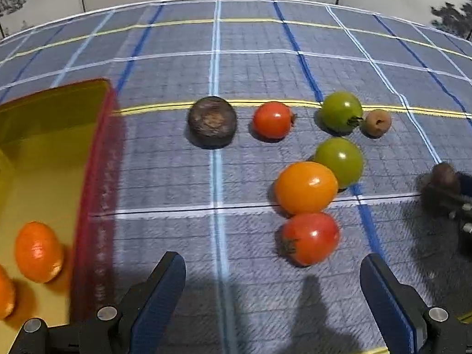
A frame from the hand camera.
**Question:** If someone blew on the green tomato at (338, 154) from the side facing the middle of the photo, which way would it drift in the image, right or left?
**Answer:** right

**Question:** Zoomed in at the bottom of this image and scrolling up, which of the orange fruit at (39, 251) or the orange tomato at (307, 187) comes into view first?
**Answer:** the orange fruit

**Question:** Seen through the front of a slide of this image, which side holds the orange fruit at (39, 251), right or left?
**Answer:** left

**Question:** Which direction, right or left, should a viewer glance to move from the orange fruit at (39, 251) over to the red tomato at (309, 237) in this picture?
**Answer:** right

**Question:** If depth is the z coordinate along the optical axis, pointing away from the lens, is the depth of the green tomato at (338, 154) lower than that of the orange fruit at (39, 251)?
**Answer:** no

